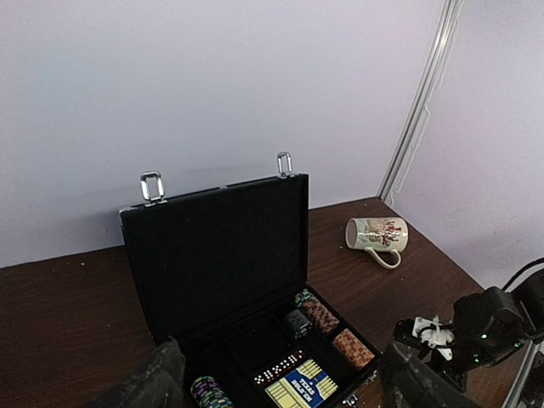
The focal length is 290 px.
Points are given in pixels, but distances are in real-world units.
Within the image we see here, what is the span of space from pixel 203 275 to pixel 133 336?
0.165 m

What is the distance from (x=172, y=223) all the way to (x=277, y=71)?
37.2cm

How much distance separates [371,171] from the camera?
89.8 centimetres

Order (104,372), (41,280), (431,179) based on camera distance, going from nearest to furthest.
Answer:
(104,372) → (41,280) → (431,179)

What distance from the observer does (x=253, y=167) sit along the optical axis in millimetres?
635

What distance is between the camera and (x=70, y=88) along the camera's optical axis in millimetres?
336

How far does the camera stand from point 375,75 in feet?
2.179

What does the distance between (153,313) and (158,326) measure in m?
0.025

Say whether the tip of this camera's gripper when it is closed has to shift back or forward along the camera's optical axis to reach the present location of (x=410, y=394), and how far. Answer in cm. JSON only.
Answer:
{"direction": "back", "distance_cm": 2.6}

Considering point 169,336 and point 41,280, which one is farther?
point 41,280

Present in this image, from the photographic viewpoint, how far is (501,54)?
54.8 centimetres

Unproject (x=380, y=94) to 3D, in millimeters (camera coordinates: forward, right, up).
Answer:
(716, 281, 327)

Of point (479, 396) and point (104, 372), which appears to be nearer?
point (104, 372)

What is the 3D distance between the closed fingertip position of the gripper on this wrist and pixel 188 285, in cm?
31.2

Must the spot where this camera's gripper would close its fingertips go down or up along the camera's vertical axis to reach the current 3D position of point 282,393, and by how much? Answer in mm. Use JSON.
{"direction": "down", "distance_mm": 199}

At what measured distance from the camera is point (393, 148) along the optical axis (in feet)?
2.946

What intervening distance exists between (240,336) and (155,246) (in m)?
0.202

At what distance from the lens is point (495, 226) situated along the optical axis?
2.217 ft

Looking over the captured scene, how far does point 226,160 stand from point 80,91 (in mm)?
322

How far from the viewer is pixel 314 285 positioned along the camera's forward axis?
1.884 ft

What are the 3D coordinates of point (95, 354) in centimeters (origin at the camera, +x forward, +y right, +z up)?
(34.0, -28.1, -21.7)

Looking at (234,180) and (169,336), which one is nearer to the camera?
(169,336)

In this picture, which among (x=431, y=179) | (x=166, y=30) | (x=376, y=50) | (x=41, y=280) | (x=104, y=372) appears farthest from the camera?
(x=431, y=179)

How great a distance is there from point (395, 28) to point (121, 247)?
33.32 inches

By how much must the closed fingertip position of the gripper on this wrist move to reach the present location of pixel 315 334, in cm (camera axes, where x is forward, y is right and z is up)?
(35.6, 6.1, -15.1)

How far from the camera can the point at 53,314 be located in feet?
1.199

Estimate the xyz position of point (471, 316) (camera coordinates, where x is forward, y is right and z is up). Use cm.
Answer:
(26.7, 22.4, -12.1)
